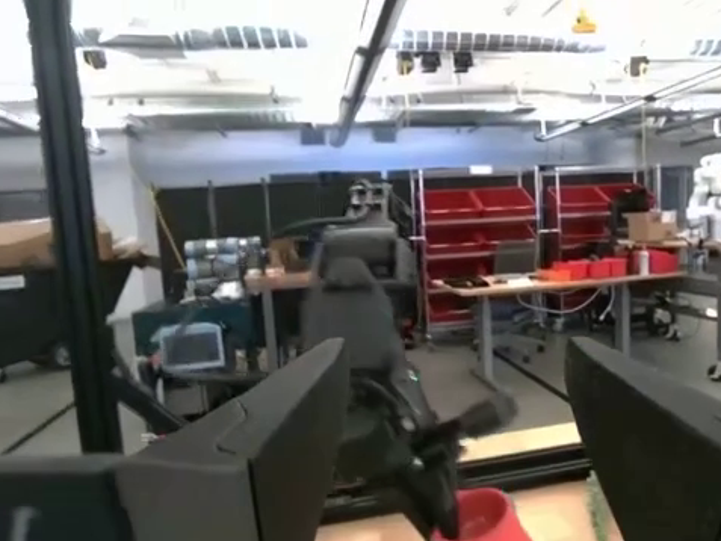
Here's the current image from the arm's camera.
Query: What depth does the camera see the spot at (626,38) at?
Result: approx. 4.01 meters
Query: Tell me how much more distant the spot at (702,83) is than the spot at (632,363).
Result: approx. 4.44 meters
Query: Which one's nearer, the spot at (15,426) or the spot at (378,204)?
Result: the spot at (378,204)
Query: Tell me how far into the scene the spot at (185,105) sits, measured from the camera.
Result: approx. 4.72 meters
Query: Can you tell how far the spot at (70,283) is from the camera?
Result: approx. 0.58 meters
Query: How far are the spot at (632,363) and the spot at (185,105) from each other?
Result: approx. 5.17 meters
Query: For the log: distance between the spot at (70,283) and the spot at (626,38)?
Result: approx. 4.77 meters
